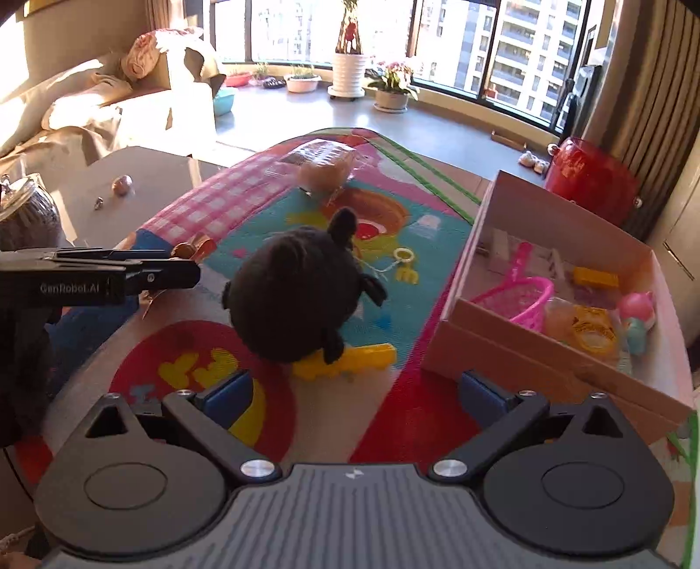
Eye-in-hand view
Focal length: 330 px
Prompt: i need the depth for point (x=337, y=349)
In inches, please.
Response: 7.0 in.

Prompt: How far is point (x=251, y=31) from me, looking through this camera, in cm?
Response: 277.3 cm.

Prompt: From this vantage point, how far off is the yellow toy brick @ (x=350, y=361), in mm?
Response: 198 mm.

